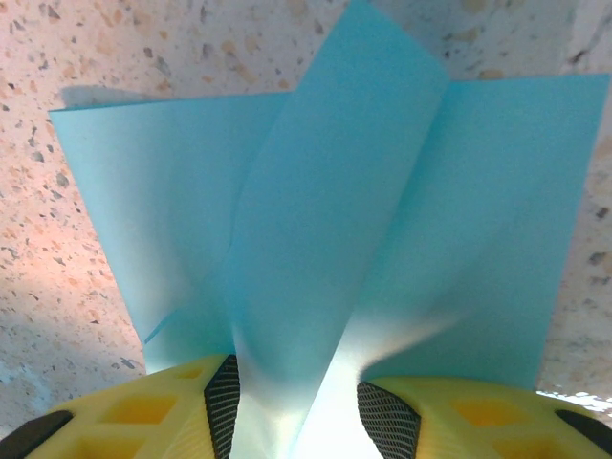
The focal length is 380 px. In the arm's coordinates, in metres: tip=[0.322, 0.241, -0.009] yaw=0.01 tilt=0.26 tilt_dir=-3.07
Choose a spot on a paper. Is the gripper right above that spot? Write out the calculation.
Paper: at (383, 207)
Where the gripper would land: (312, 372)
Error right in the picture ≈ 0.013 m
Error up in the picture ≈ 0.048 m
Picture right, in the arm's axes = (cos(yaw), sin(yaw)) = (cos(0.01), sin(0.01)) = (1.000, 0.010)
Picture up, in the arm's axes = (-sin(yaw), cos(yaw)) = (-0.010, 1.000)
Move = error right * picture right + error up * picture up = 0.013 * (1.000, 0.010) + 0.048 * (-0.010, 1.000) = (0.013, 0.048) m
Target = tip + move = (0.322, 0.241) + (0.013, 0.048) = (0.335, 0.289) m
Distance to move = sqrt(0.013^2 + 0.048^2) = 0.050 m
Lined up (within 0.02 m)? 0.050 >= 0.02, so no
